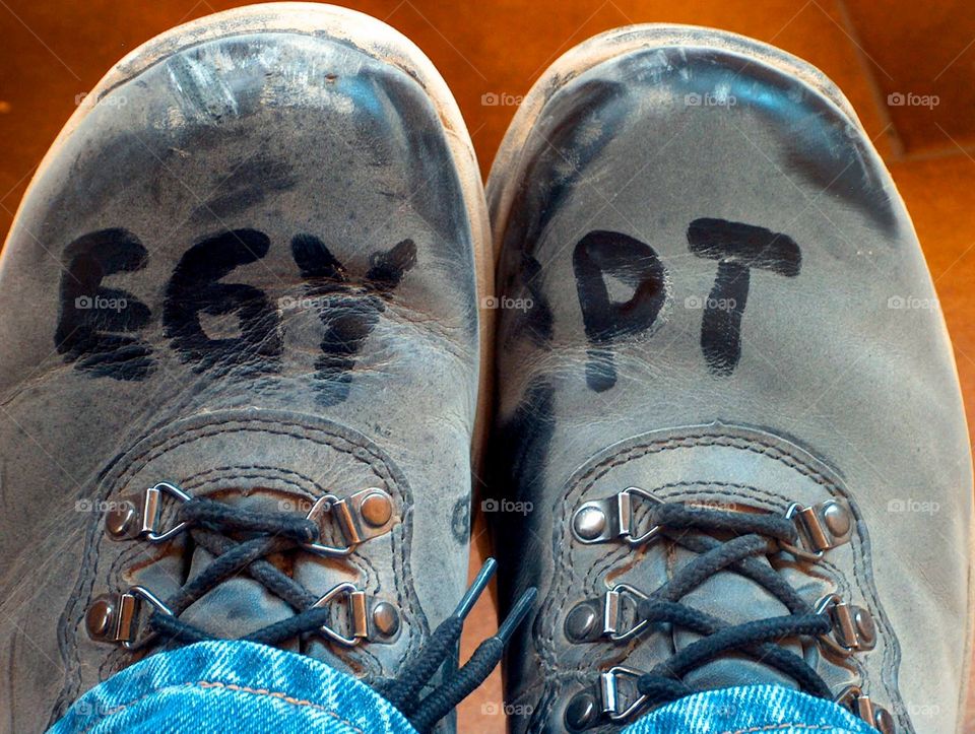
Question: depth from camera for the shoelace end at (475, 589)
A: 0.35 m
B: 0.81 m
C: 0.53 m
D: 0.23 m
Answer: A

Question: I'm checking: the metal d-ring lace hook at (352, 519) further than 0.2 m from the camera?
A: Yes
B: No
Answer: A

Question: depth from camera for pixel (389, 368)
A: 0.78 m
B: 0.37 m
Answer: B

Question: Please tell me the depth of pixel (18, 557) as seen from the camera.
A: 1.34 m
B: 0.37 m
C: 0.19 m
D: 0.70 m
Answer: B

